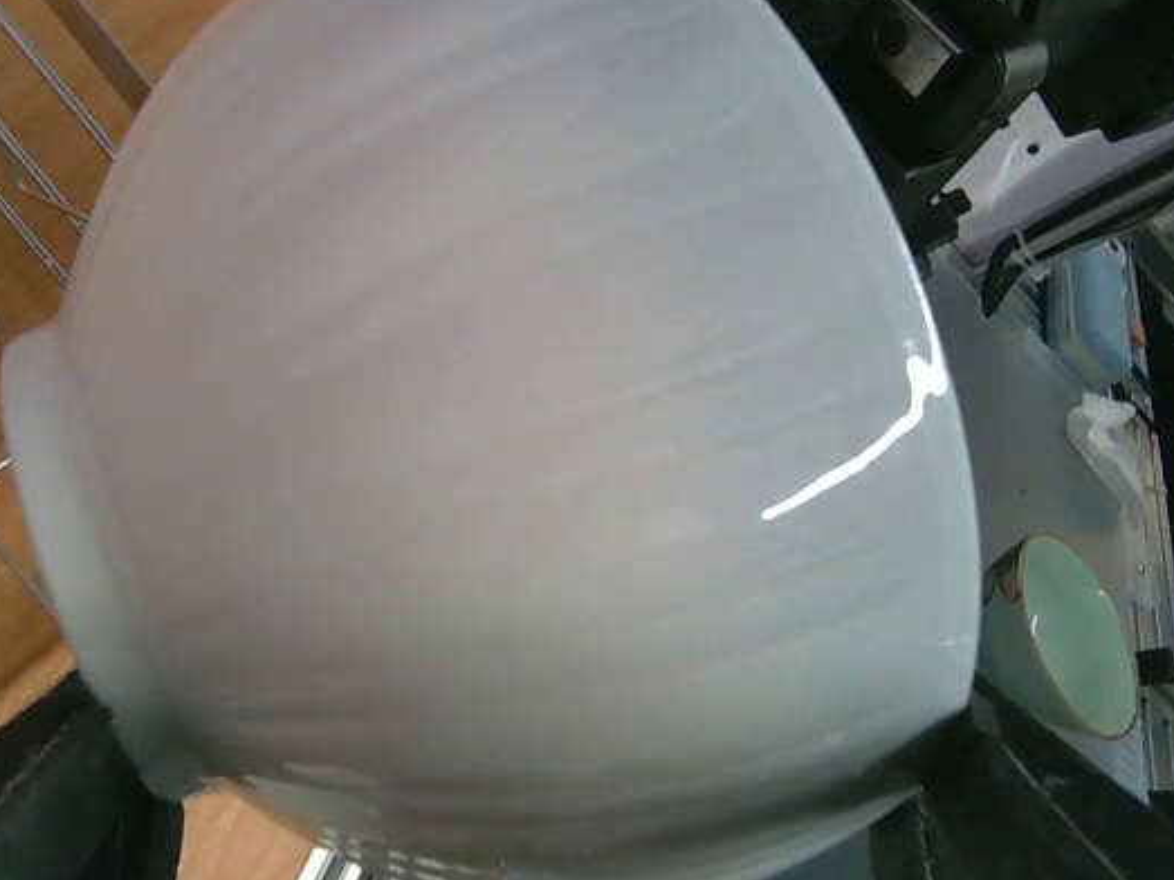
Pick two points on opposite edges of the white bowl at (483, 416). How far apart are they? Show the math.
Real size ≈ 7.0 cm
Opposite edges: (50, 588), (912, 270)
Size in the image = √((912 - 50)² + (588 - 270)²) = 919 px
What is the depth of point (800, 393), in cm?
6.0
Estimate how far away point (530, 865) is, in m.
0.070
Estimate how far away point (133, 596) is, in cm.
7.0
